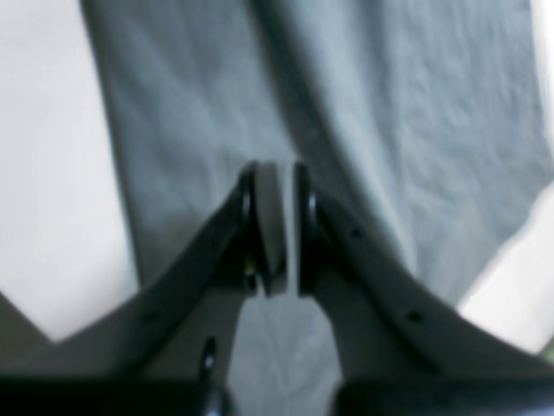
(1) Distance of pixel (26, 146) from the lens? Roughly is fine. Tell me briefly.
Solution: Approximately 12 centimeters.
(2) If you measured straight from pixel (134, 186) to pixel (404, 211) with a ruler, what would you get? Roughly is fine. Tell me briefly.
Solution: Estimated: 18 centimeters.
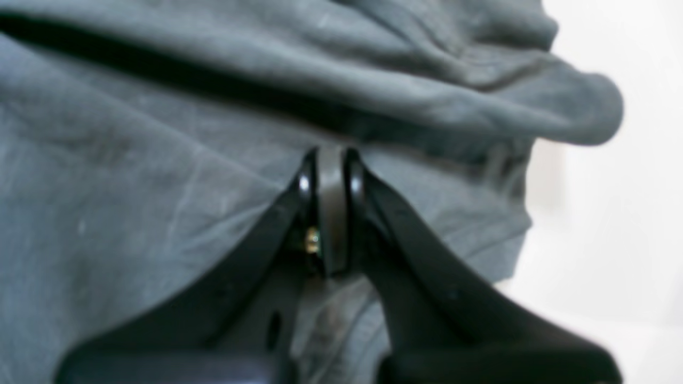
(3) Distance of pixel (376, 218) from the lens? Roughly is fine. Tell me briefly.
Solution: Approximately 9 centimeters.
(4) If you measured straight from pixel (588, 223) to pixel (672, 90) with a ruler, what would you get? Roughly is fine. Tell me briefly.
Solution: Estimated: 8 centimeters.
